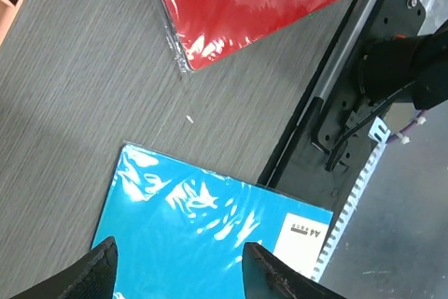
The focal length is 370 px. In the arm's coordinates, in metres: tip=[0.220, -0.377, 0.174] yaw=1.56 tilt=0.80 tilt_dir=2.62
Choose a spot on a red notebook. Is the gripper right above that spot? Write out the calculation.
Red notebook: pixel (220, 12)
Where the gripper would land: (93, 186)
Gap right in the picture ≈ 0.108 m
Gap up in the picture ≈ 0.137 m
Picture right, in the arm's axes = (cos(yaw), sin(yaw)) = (cos(1.56), sin(1.56)) = (0.011, 1.000)
Picture up, in the arm's axes = (-sin(yaw), cos(yaw)) = (-1.000, 0.011)
Move = gap right × picture right + gap up × picture up = 0.108 × (0.011, 1.000) + 0.137 × (-1.000, 0.011) = (-0.136, 0.110) m
Target = tip + move = (0.220, -0.377) + (-0.136, 0.110) = (0.084, -0.267) m
Length of the move = √((-0.136)² + 0.110²) = 0.175 m
Lined up (within 0.02 m)? 0.175 ≥ 0.02, so no
